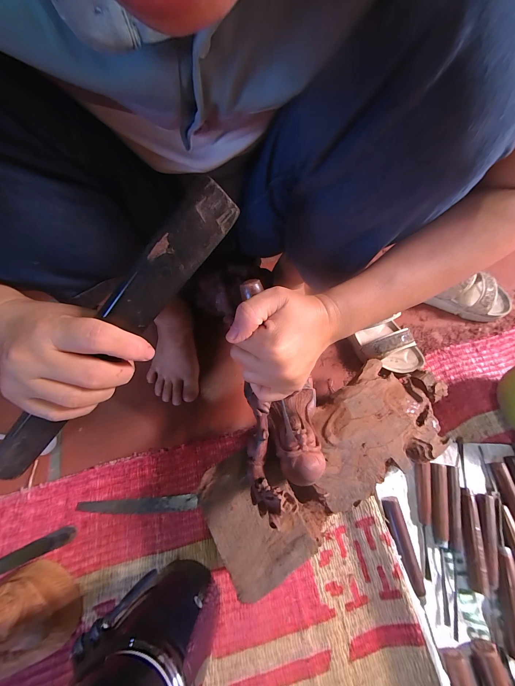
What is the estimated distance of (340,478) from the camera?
1.019ft

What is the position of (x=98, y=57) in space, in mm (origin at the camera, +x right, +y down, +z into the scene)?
(-83, -149, 133)

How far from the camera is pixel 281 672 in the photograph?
0.30 meters

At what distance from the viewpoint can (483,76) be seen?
120 millimetres

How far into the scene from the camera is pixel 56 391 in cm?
16.9

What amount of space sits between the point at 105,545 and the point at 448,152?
1.782 feet

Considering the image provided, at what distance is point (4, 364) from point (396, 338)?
485mm

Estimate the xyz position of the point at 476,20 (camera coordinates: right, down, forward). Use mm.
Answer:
(95, -139, 110)

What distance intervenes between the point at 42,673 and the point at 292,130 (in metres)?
0.62

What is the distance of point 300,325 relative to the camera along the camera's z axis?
8.19 inches

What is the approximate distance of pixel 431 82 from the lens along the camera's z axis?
0.12 meters

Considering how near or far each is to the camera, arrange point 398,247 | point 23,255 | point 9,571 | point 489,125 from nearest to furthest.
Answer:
point 489,125 → point 23,255 → point 398,247 → point 9,571

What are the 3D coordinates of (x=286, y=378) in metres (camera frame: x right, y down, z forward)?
(0.024, 0.029, 0.209)

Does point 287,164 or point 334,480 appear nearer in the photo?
point 287,164

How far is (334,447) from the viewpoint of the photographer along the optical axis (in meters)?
0.33

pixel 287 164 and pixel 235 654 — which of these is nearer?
pixel 287 164

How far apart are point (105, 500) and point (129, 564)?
9.0 cm

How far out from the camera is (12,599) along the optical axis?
0.27 metres

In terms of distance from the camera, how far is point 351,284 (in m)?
0.23

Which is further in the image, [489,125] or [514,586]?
[514,586]

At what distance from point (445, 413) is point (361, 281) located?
359 mm

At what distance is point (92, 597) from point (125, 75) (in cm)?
53.0

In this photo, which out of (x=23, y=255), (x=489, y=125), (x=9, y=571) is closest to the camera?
(x=489, y=125)
